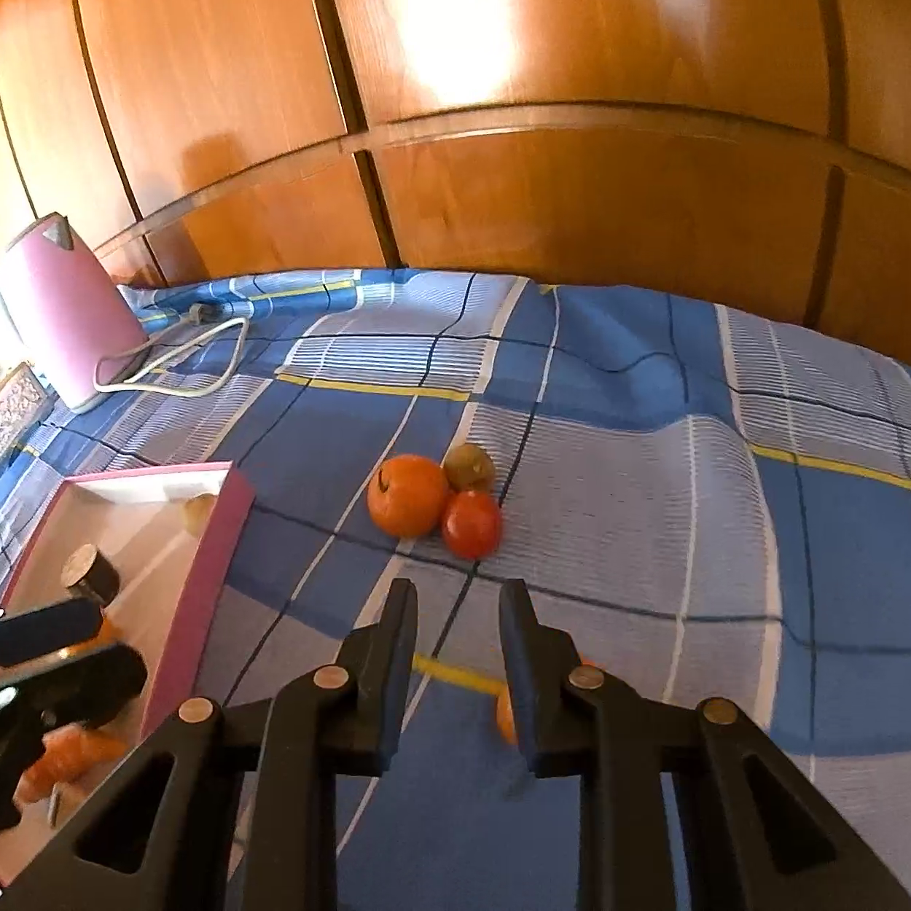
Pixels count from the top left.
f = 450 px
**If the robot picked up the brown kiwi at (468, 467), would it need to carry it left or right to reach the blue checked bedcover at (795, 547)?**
right

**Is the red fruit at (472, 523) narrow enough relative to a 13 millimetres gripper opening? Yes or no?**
No

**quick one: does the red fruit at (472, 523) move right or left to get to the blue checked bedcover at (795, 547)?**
right

